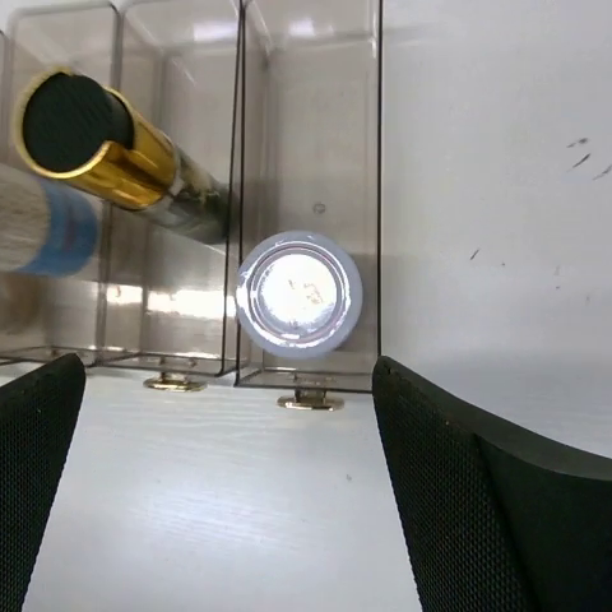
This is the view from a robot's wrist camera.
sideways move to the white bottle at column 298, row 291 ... 3.0 centimetres right.
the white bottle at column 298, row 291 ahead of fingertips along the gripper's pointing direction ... 7.4 centimetres.
